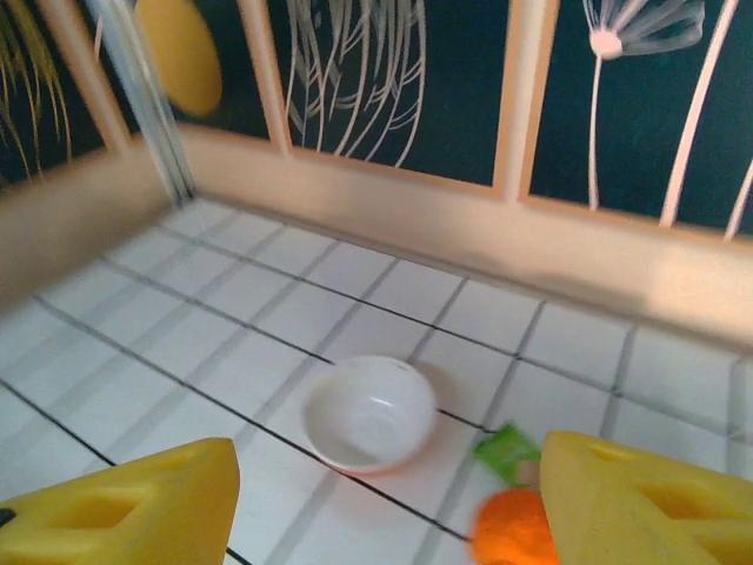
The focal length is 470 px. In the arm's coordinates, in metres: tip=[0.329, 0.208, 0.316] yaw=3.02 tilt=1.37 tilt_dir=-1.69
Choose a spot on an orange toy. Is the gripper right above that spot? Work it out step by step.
Orange toy: at (511, 530)
Going straight down, the gripper lands: below the image
Gap right in the image ≈ 0.078 m
Gap up in the image ≈ 0.092 m
Image right, in the arm's axes = (cos(yaw), sin(yaw)) = (cos(3.02), sin(3.02)) = (-0.993, 0.121)
Image up, in the arm's axes = (-sin(yaw), cos(yaw)) = (-0.121, -0.993)
Move = gap right × image right + gap up × image up = 0.078 × (-0.993, 0.121) + 0.092 × (-0.121, -0.993) = (-0.089, -0.082) m
Goal = tip + move = (0.329, 0.208) + (-0.089, -0.082) = (0.240, 0.126) m
Length of the move = √((-0.089)² + (-0.082)²) = 0.121 m
Lined up (within 0.02 m)? 0.121 ≥ 0.02, so no
